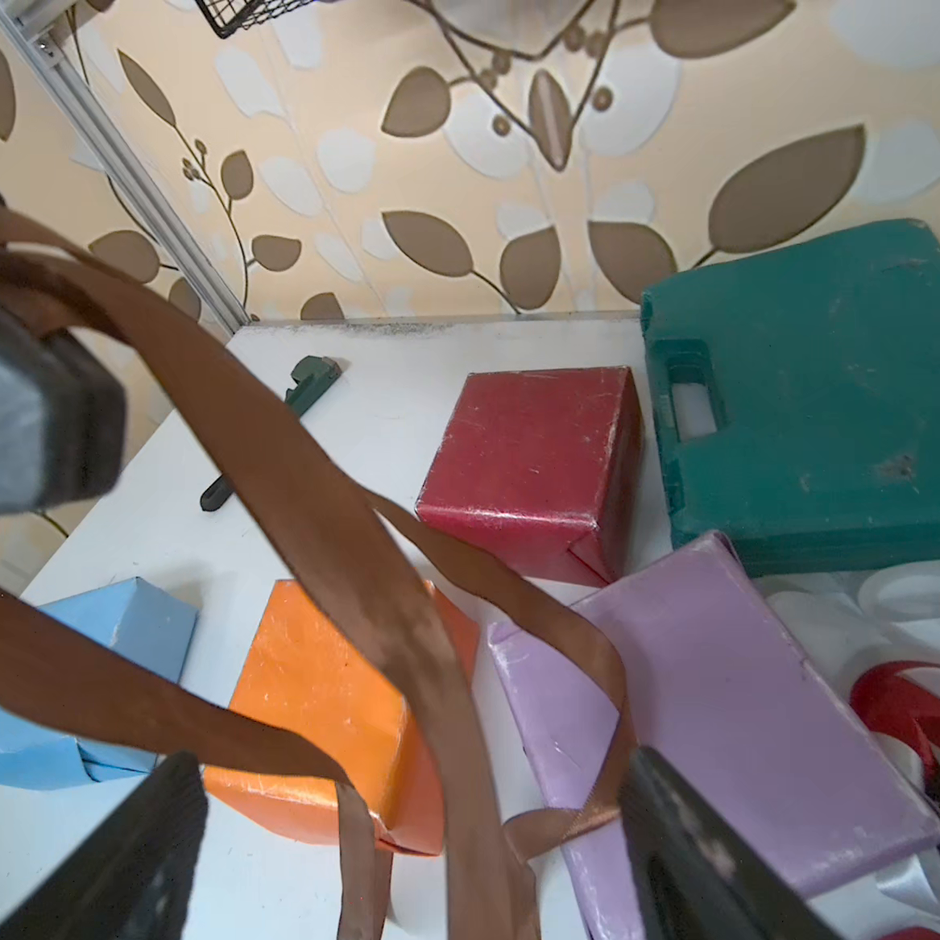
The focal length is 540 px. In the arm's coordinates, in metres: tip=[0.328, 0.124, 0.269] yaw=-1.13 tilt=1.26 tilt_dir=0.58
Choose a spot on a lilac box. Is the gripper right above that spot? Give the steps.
Lilac box: at (721, 687)
Where the gripper would land: (595, 929)
Gap right in the picture ≈ 0.077 m
Gap up in the picture ≈ 0.076 m
Picture right, in the arm's axes = (cos(yaw), sin(yaw)) = (cos(-1.13), sin(-1.13)) = (0.427, -0.904)
Picture up, in the arm's axes = (-sin(yaw), cos(yaw)) = (0.904, 0.427)
Move = gap right × picture right + gap up × picture up = 0.077 × (0.427, -0.904) + 0.076 × (0.904, 0.427) = (0.102, -0.037) m
Goal = tip + move = (0.328, 0.124) + (0.102, -0.037) = (0.430, 0.087) m
Length of the move = √(0.102² + (-0.037)²) = 0.109 m
Lined up (within 0.02 m)? 0.109 ≥ 0.02, so no
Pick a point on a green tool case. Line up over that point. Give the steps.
Green tool case: at (857, 400)
Where the gripper would land: (595, 929)
Gap right in the picture ≈ 0.206 m
Gap up in the picture ≈ 0.227 m
Picture right, in the arm's axes = (cos(yaw), sin(yaw)) = (cos(-1.13), sin(-1.13)) = (0.427, -0.904)
Picture up, in the arm's axes = (-sin(yaw), cos(yaw)) = (0.904, 0.427)
Move = gap right × picture right + gap up × picture up = 0.206 × (0.427, -0.904) + 0.227 × (0.904, 0.427) = (0.293, -0.089) m
Goal = tip + move = (0.328, 0.124) + (0.293, -0.089) = (0.621, 0.035) m
Length of the move = √(0.293² + (-0.089)²) = 0.306 m
Already lined up (within 0.02 m)? 0.306 ≥ 0.02, so no
